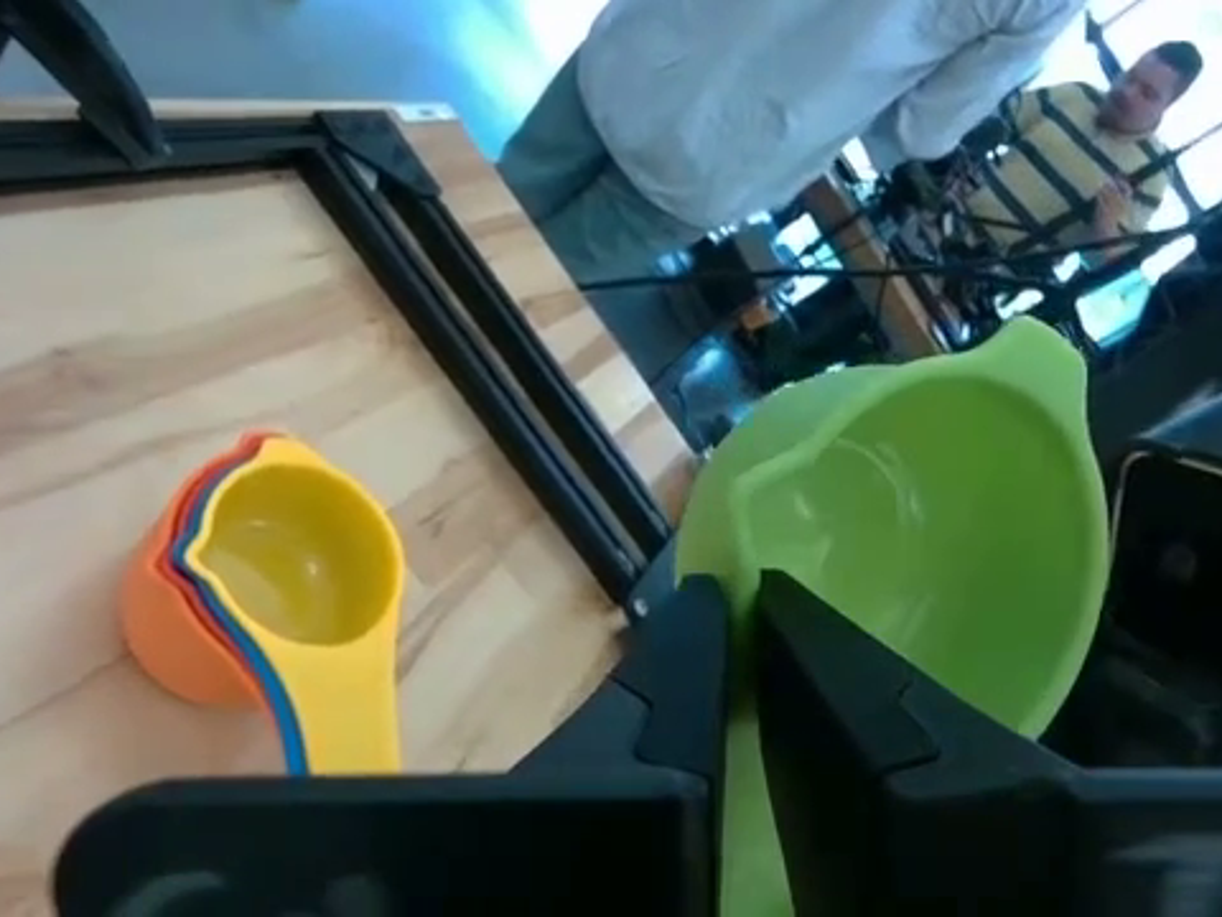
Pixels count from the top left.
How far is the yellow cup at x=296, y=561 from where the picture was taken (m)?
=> 0.298
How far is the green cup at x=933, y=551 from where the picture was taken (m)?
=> 0.135
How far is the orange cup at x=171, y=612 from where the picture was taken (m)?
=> 0.244
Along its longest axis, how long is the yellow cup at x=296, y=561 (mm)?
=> 97
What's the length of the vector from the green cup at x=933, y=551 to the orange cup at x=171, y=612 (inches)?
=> 8.7
